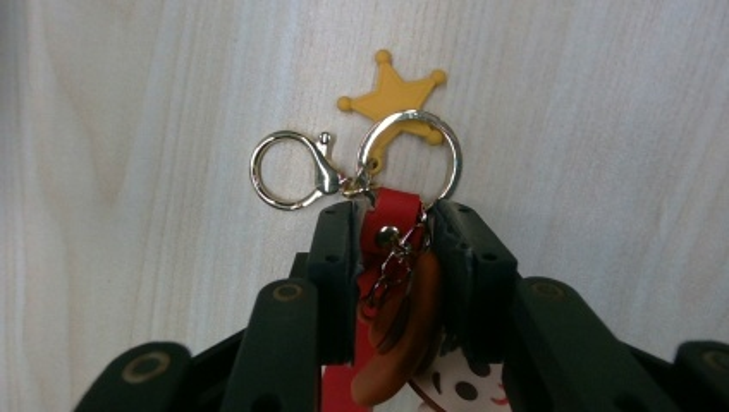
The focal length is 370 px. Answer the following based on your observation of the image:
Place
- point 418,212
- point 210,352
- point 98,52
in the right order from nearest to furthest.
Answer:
point 210,352 < point 418,212 < point 98,52

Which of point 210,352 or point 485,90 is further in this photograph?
point 485,90

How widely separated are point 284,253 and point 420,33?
0.07 metres

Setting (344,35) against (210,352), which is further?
(344,35)

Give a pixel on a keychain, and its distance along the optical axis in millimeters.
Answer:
(391, 258), 92 millimeters

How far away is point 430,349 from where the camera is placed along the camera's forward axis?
8.4 cm

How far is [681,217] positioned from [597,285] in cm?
2.9

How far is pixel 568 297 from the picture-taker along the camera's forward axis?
6.7 cm

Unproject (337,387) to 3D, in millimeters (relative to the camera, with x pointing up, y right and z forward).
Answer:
(-47, -7, 96)

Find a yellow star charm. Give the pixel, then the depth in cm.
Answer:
(391, 90), 10.4 cm

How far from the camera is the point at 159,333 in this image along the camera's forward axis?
0.13m

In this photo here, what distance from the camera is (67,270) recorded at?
0.414 feet

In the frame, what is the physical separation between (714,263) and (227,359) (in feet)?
0.42

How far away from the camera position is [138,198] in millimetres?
118

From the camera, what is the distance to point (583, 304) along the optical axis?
0.07m

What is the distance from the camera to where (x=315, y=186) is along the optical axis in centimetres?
11.1

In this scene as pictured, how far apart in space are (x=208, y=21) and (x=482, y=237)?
9.6 cm

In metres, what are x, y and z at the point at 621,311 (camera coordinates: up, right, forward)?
(-0.031, 0.076, 0.109)

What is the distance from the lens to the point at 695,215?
103 mm
